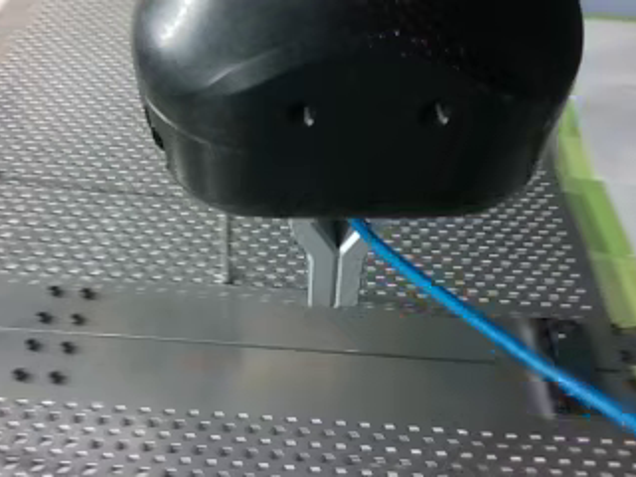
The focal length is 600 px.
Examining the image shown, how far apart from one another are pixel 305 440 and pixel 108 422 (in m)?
0.16

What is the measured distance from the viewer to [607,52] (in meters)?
0.97

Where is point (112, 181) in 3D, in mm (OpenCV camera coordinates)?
(-231, -64, 669)

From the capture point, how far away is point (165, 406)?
0.49 metres

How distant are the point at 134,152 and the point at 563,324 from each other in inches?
19.66

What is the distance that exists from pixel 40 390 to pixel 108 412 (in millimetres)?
62

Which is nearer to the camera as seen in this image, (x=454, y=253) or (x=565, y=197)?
(x=454, y=253)

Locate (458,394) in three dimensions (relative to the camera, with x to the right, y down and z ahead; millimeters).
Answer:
(120, 134, 522)

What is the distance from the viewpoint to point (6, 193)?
2.104 feet

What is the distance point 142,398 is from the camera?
0.49 m

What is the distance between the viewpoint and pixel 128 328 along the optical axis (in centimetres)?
53.6

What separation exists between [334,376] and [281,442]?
0.251ft

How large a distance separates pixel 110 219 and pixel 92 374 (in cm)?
18.8

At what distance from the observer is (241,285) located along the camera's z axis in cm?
58.3

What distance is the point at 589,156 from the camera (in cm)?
77.8

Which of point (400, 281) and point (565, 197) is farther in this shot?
point (565, 197)

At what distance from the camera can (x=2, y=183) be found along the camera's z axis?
650 millimetres

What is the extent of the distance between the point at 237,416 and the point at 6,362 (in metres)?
0.20

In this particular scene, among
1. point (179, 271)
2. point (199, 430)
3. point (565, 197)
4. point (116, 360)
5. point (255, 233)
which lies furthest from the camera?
point (565, 197)

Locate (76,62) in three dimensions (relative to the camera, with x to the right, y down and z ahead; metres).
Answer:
(-0.335, -0.244, 0.830)

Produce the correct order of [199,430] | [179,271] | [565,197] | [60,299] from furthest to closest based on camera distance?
[565,197] → [179,271] → [60,299] → [199,430]

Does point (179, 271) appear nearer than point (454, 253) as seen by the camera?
Yes

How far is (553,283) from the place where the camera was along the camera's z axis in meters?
0.62
